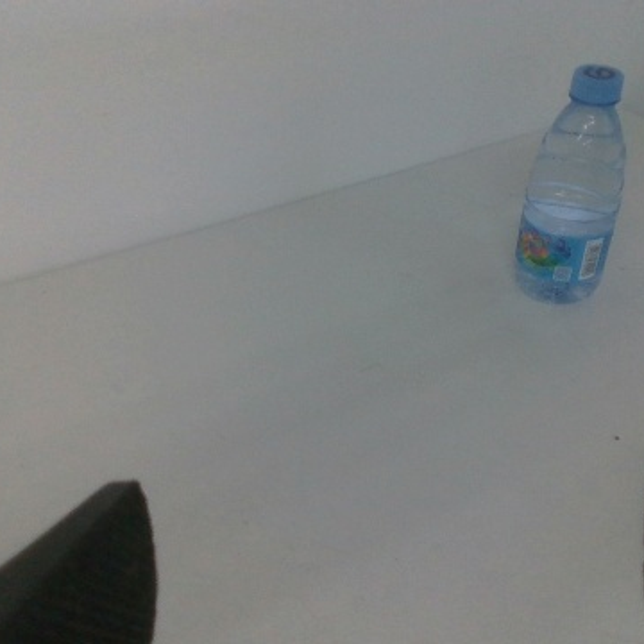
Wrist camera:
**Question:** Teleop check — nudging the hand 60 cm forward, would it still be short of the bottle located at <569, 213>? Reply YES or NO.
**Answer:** NO

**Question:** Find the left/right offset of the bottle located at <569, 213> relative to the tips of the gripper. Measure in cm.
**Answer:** From here, 12.2 cm right.

